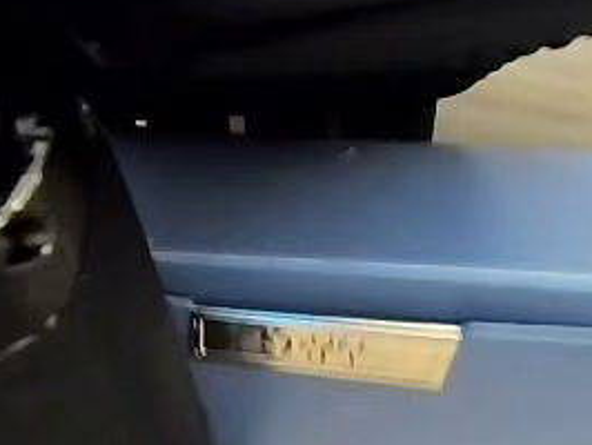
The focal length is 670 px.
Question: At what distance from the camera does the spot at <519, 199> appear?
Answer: The depth is 78 millimetres.

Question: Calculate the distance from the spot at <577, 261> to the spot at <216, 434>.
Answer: About 46 millimetres apart.

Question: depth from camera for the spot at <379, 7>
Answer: Somewhere near 59 millimetres.

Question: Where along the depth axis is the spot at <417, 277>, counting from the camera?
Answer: Depth: 71 millimetres.

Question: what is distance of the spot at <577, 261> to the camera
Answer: Maybe 72 millimetres.

